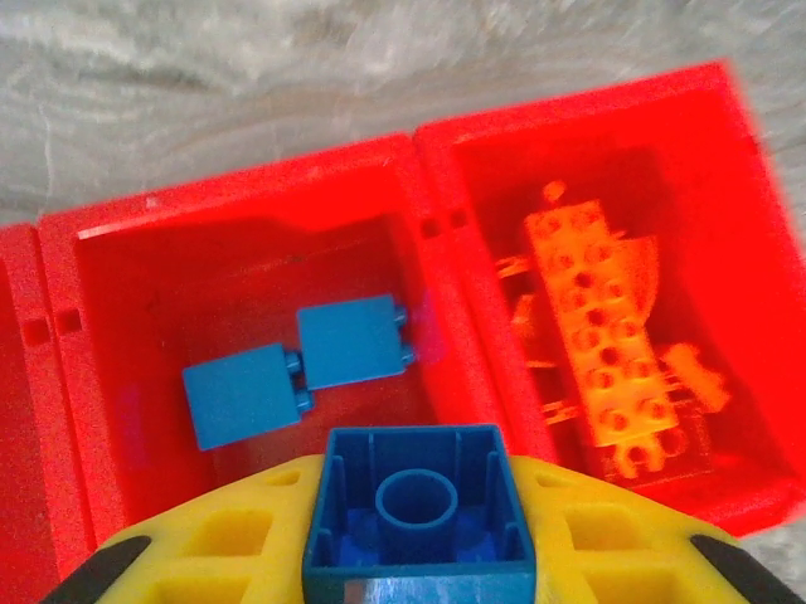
Query: If the blue lego at (437, 481) and the blue brick at (350, 345) swapped places, would the blue lego at (437, 481) end up closer to the camera than it is now?
Result: no
Query: Suppose the blue lego at (437, 481) were placed in the blue brick at (350, 345)'s spot. Would it appear smaller in the camera image than it does now?
Result: yes
Query: If you scatter-plot the objects' pixel coordinates on matplotlib's default y-up axes without inverting them, which of the blue lego at (437, 481) or the blue brick at (350, 345) is plotted higher?
Result: the blue lego
Query: Pushing a blind up over this picture from the bottom, which disappears first: the blue brick at (350, 345) or the blue lego at (437, 481)?
Result: the blue lego
